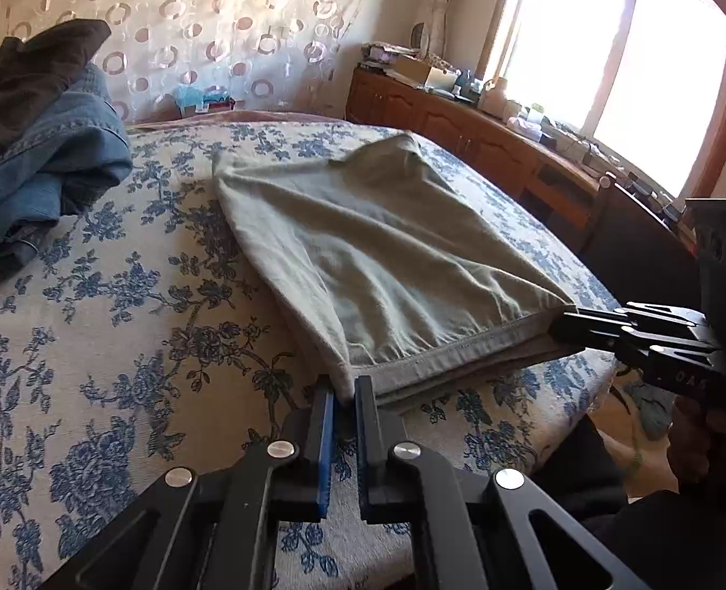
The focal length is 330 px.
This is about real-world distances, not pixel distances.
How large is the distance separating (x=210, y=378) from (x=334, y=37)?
2327 millimetres

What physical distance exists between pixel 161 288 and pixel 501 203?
1.303ft

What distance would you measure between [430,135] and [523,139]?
0.56 m

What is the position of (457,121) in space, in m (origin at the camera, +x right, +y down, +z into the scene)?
(0.483, -0.876, 1.467)

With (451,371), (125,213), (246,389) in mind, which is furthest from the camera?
(125,213)

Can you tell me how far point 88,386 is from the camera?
112 mm

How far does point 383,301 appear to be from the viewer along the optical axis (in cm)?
18.2

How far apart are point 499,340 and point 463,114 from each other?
5.301ft

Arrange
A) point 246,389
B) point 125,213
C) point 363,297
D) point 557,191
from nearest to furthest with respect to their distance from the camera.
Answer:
1. point 246,389
2. point 363,297
3. point 125,213
4. point 557,191

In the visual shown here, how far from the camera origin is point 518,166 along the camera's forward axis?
1272mm

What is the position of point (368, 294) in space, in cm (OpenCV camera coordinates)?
(0.3, 0.0, 18.4)

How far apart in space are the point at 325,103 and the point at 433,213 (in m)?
2.18

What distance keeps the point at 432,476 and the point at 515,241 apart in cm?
31.9

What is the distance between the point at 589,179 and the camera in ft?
3.65

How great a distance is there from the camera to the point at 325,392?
10.9cm

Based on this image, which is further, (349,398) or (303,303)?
(303,303)

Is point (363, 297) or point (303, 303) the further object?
point (363, 297)

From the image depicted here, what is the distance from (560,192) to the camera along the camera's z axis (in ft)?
3.78

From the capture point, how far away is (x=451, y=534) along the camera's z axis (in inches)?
1.88

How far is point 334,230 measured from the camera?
226 mm

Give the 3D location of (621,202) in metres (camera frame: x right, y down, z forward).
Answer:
(0.666, -0.241, 0.637)

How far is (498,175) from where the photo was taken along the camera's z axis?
4.495 ft

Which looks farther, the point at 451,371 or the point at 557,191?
the point at 557,191
